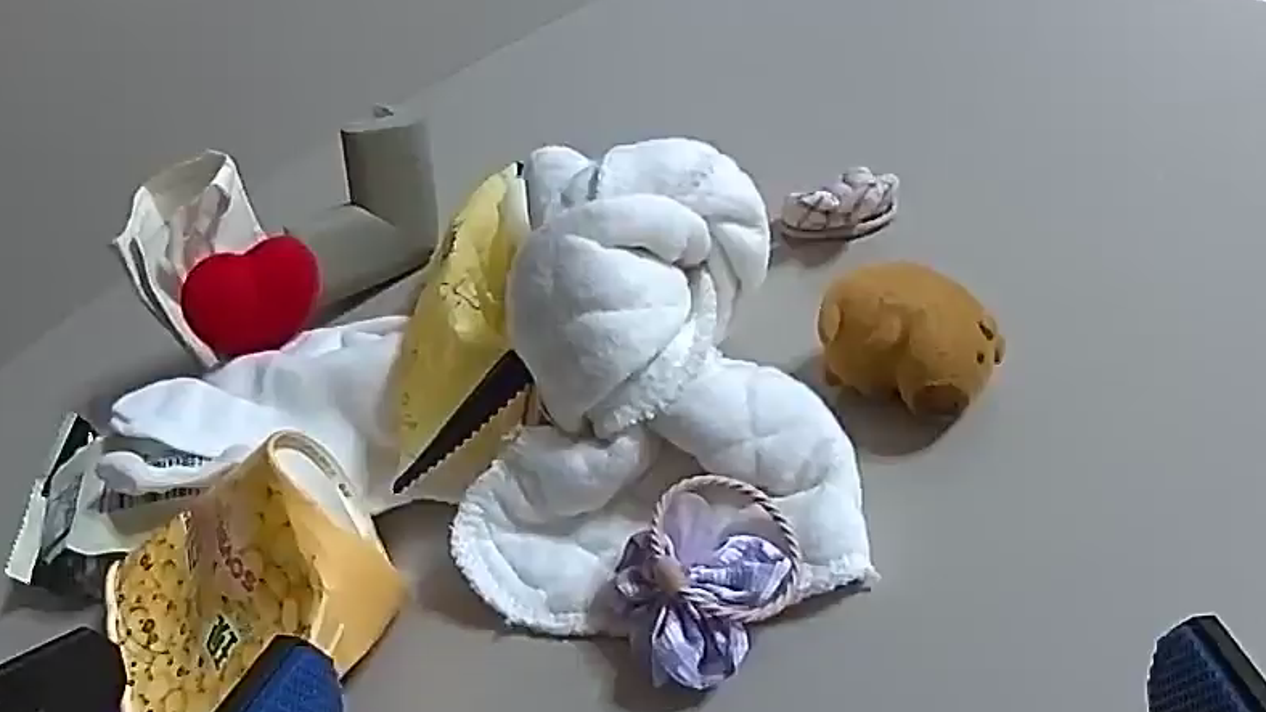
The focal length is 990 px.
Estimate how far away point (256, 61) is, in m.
0.46
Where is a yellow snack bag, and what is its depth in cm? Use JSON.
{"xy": [273, 553], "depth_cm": 20.1}
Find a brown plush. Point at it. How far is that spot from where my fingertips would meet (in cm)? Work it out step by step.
Where the fingertips would meet: at (750, 634), depth ≈ 12.9 cm
Brown plush: at (898, 328), depth ≈ 23.9 cm
Forward = object depth - fingertip depth = 23.9 - 12.9 = 11.0 cm
Right of the fingertips ≈ 3.7 cm
Down from the fingertips ≈ -4.5 cm
Total distance = √(forward² + right² + down²) = √(11.0² + 3.7² + (-4.5)²) = 12.4 cm
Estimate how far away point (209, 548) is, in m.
0.22
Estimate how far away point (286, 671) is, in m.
0.10
